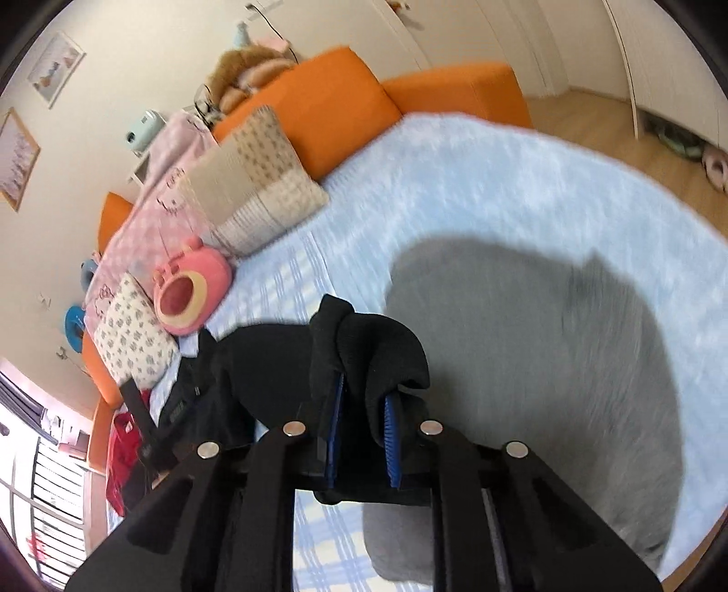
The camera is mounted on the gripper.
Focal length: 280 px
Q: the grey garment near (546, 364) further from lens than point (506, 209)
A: Nope
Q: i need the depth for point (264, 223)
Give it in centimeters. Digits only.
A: 73
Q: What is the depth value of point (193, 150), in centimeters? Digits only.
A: 75
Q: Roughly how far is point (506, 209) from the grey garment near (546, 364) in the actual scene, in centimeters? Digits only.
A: 24
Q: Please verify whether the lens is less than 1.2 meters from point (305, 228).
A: Yep
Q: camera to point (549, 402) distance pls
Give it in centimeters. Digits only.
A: 14
